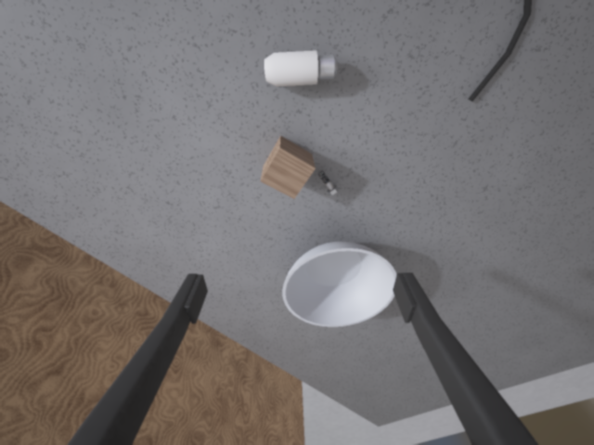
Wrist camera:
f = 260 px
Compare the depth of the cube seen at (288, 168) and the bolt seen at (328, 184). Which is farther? bolt
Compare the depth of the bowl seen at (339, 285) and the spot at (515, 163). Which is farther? bowl seen at (339, 285)
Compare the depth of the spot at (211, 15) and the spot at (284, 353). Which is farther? spot at (284, 353)
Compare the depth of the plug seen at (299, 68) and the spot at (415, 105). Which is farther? spot at (415, 105)
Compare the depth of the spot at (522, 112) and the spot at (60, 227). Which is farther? spot at (60, 227)
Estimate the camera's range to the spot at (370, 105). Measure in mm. 211
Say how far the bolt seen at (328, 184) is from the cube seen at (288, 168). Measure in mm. 51
